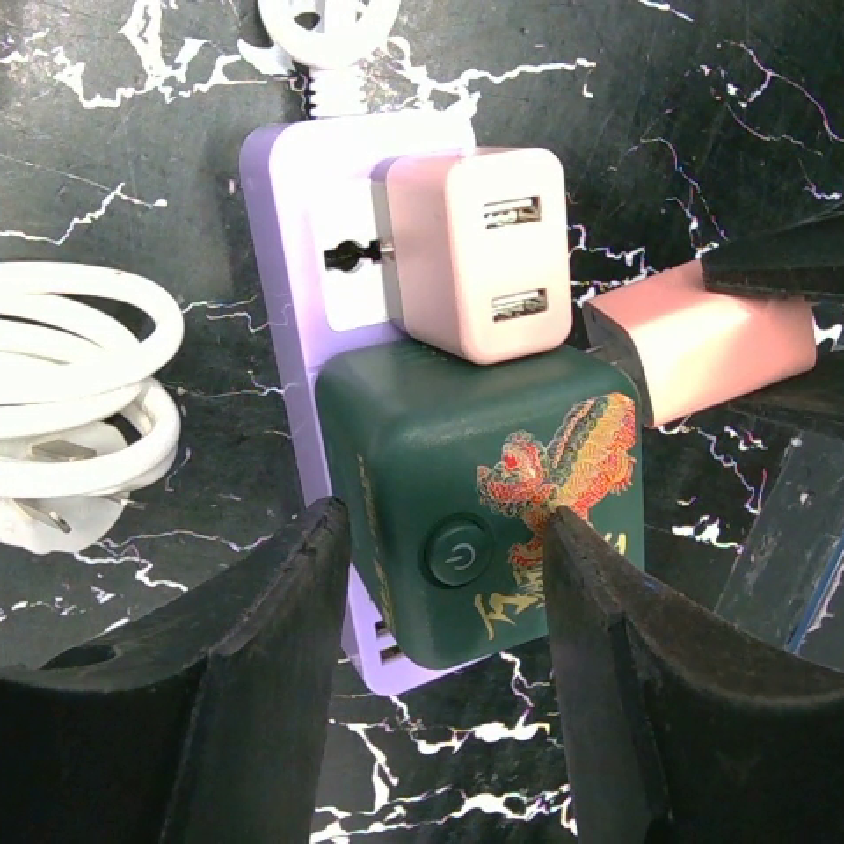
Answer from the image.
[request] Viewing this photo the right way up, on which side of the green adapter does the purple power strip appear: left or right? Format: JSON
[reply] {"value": "left"}
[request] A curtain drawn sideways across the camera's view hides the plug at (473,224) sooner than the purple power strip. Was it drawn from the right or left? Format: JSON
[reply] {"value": "right"}
